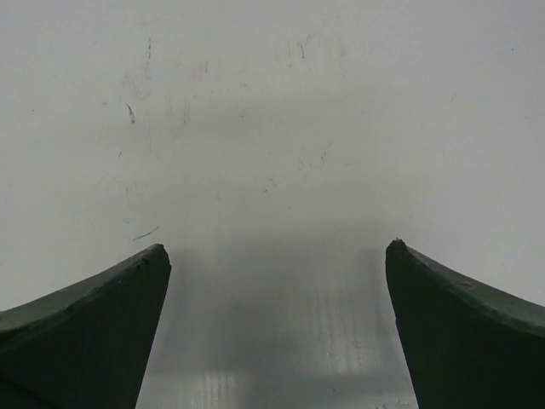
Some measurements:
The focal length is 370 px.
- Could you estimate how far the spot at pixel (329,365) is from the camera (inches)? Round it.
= 6
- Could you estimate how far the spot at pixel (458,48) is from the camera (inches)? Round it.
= 7
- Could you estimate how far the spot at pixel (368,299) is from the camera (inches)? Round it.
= 6
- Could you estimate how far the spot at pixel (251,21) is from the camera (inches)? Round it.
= 8
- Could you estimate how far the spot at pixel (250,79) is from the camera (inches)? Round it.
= 7
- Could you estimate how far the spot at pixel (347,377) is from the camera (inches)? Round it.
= 6
